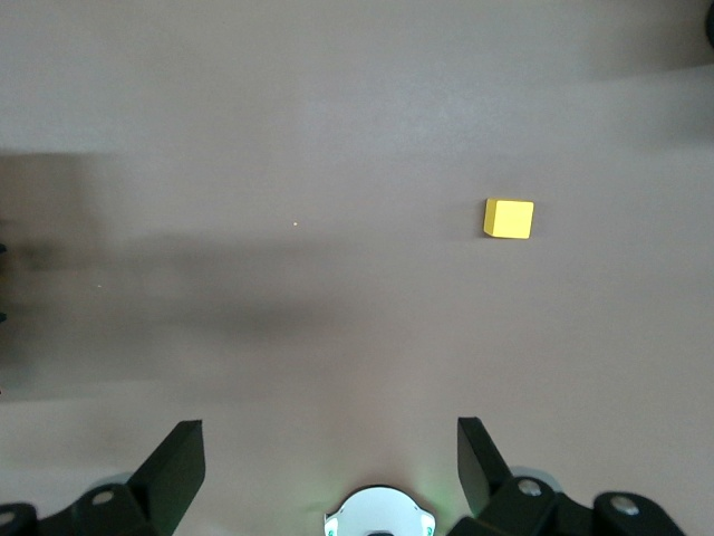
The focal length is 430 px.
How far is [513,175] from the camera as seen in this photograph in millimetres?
605

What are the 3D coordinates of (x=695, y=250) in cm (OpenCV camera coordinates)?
(49.0, -2.8, 62.5)

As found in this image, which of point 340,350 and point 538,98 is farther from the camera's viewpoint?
point 340,350

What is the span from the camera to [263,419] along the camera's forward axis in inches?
27.55

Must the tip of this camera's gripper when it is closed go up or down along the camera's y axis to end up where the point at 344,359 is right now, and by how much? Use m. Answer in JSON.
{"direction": "down", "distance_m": 0.079}

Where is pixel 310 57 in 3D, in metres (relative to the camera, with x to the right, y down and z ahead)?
(-0.066, -0.283, 0.573)

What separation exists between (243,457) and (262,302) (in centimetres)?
27.6

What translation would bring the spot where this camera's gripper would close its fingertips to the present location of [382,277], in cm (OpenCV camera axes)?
(4.4, -4.8, 47.8)

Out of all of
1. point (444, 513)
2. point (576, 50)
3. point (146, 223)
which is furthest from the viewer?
point (444, 513)

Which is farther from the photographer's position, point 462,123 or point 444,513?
point 444,513

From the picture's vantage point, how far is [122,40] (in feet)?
1.871

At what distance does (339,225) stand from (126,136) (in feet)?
1.057

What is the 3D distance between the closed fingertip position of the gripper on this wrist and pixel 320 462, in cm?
61.5

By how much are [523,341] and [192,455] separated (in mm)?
600

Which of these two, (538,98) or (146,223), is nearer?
(538,98)

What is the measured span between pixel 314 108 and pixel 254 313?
310 mm

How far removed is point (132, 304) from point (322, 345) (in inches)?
11.76

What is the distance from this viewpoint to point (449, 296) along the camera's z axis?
0.647m

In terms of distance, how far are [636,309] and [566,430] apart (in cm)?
22.2

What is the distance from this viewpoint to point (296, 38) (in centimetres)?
56.8

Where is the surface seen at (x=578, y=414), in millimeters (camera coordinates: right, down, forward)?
(351, 233, 689)

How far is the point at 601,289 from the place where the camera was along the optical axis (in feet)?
2.101

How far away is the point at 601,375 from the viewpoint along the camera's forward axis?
0.672 m

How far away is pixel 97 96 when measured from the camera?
58.7 cm

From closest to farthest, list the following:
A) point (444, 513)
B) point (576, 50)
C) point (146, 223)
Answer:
point (576, 50), point (146, 223), point (444, 513)

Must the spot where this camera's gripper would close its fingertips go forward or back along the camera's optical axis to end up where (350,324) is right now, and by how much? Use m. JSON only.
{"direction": "forward", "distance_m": 0.496}

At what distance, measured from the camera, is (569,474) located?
715 mm
